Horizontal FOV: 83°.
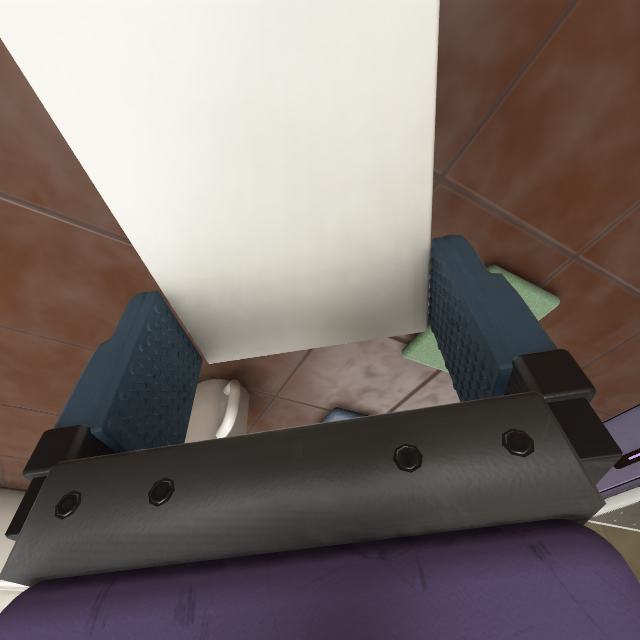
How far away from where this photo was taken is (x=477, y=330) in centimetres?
8.7

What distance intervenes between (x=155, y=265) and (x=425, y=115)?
0.088 metres

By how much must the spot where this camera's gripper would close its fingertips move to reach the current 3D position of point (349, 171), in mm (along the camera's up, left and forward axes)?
(34, -14, -35)

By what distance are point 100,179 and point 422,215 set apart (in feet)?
0.290

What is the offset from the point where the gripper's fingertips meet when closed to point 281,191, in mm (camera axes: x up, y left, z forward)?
(30, 4, -32)

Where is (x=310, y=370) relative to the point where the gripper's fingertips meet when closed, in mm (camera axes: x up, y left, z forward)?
(-62, 4, 275)

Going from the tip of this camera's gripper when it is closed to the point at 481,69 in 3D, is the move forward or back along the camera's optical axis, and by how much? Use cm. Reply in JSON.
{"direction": "forward", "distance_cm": 8.1}

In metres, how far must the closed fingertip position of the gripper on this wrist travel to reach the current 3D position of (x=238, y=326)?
0.025

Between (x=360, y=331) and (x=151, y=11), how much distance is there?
106 millimetres

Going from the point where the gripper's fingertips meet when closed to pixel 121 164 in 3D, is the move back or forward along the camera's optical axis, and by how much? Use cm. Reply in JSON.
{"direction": "back", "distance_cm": 3.9}

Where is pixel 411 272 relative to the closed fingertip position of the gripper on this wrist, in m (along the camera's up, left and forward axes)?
(0.011, -0.037, -0.011)

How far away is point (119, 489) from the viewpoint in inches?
2.58

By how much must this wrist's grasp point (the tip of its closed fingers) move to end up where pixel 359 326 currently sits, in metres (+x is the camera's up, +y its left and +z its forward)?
(-0.008, -0.021, 0.006)

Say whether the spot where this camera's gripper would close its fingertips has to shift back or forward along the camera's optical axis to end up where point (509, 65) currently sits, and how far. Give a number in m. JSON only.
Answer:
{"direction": "forward", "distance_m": 0.080}

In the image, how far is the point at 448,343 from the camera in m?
0.113

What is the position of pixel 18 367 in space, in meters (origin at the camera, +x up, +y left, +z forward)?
(-0.050, 0.320, 0.384)

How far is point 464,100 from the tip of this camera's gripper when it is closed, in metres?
0.185

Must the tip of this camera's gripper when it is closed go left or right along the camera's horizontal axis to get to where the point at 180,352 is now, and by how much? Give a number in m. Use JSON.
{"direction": "left", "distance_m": 0.043}

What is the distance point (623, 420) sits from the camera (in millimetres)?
581

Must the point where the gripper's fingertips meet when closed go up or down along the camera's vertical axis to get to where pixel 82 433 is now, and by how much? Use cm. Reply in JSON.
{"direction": "down", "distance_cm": 3.1}
